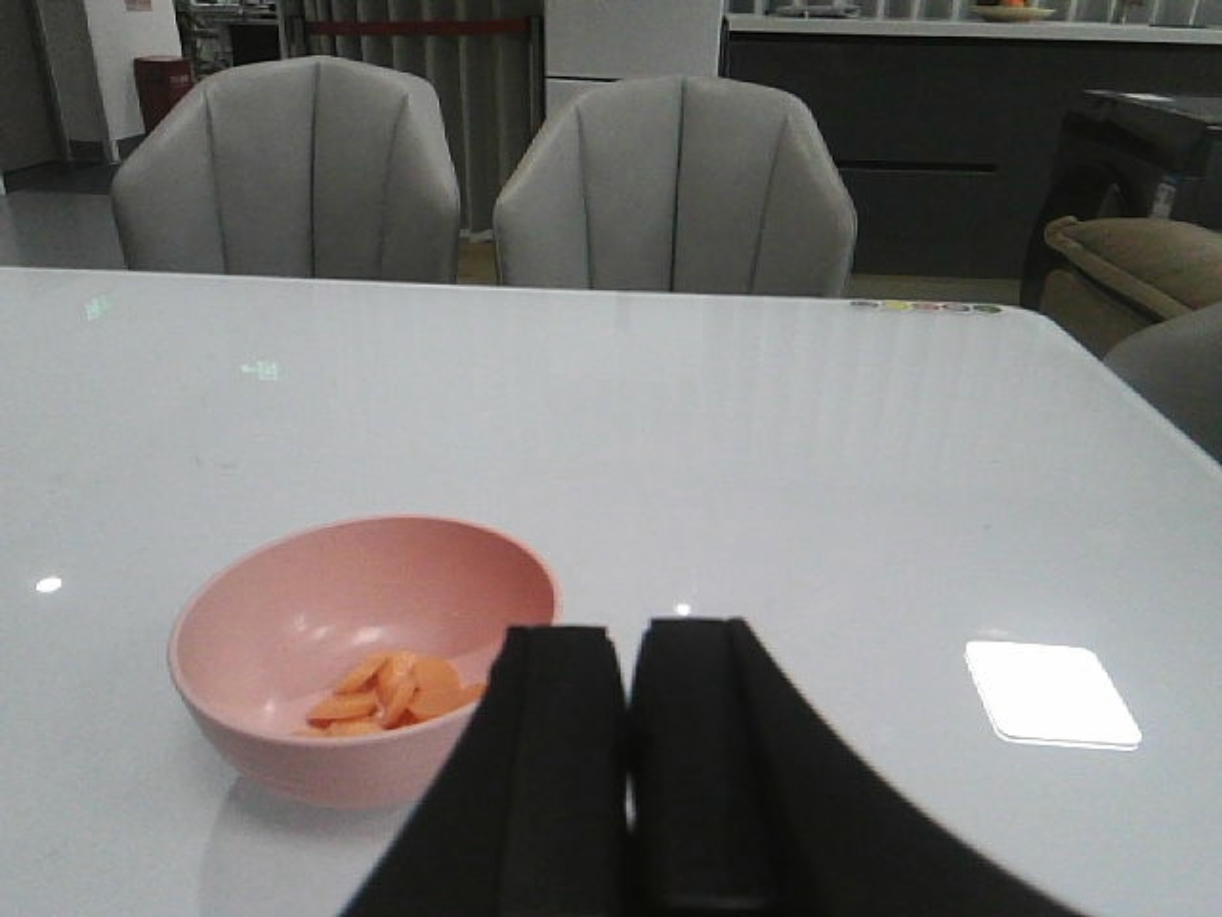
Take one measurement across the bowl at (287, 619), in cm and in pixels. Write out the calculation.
Physical span ≈ 12.5 cm
Edges: (247, 775), (442, 517)
Span in the image = √((442 - 247)² + (775 - 517)²) = 323 px
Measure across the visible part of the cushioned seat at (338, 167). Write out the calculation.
Physical span ≈ 44.0 cm
Edges: (128, 159), (454, 172)
Span in the image = √((454 - 128)² + (172 - 159)²) = 326 px
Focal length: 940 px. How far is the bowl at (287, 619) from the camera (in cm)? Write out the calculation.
Distance from the camera = focal length × physical span / span in the image = 940 × 12.5 / 323 = 36.4 cm
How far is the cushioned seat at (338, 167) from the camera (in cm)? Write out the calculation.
Distance from the camera = focal length × physical span / span in the image = 940 × 44.0 / 326 = 126.9 cm
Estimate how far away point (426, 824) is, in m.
0.079
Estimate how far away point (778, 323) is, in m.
0.845
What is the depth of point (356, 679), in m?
0.375
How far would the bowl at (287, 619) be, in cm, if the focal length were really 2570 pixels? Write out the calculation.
Distance from the camera = focal length × physical span / span in the image = 2570 × 12.5 / 323 = 99.5 cm
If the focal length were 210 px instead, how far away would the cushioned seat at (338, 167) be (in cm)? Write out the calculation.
Distance from the camera = focal length × physical span / span in the image = 210 × 44.0 / 326 = 28.3 cm
